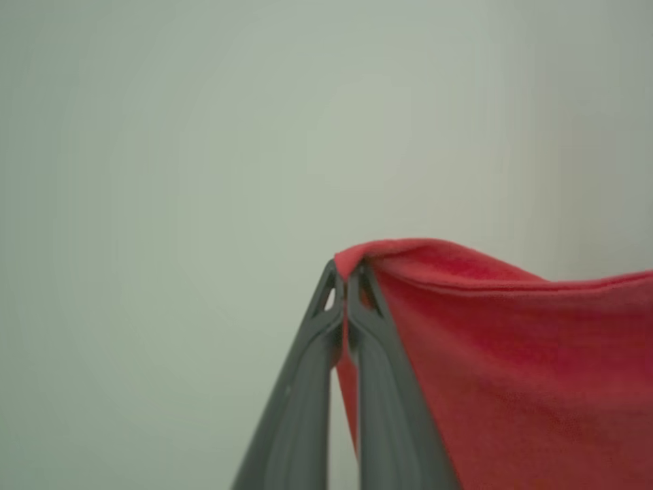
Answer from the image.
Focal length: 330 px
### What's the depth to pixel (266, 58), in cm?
37.5

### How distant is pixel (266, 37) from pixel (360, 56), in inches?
4.6

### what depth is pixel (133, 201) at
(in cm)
34.2

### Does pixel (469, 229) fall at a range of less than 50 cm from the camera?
Yes

